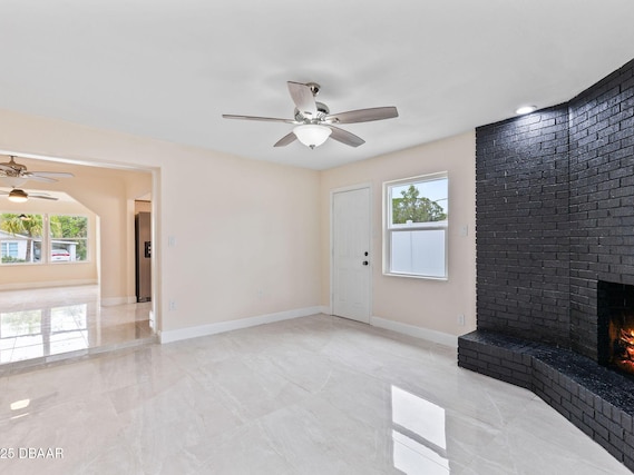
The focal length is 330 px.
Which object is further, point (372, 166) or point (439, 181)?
point (372, 166)

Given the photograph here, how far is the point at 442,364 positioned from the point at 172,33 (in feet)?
11.5

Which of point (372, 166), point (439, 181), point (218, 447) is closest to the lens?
point (218, 447)

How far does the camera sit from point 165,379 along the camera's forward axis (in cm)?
304

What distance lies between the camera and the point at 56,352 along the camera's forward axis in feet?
11.9

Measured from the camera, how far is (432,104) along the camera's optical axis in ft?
9.57

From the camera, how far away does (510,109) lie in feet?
9.88

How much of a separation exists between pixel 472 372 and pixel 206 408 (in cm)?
236

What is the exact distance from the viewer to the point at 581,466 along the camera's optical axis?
178 centimetres

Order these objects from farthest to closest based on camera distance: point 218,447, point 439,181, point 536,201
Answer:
point 439,181 > point 536,201 > point 218,447

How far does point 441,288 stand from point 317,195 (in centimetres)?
268

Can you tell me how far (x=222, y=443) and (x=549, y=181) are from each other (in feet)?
11.1

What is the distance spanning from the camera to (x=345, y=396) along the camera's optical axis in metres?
2.65

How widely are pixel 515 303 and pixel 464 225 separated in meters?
0.98

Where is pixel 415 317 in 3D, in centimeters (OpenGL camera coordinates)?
(127, -104, -423)

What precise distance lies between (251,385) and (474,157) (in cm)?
325

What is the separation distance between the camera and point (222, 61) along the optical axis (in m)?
2.28

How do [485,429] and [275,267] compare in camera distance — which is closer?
[485,429]

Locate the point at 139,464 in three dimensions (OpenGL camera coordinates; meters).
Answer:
(-0.99, -1.27, -1.89)

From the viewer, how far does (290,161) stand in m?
5.06

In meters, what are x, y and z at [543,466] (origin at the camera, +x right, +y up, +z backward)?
(1.25, -1.27, -1.78)

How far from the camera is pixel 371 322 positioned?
481cm

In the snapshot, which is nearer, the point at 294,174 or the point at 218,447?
the point at 218,447
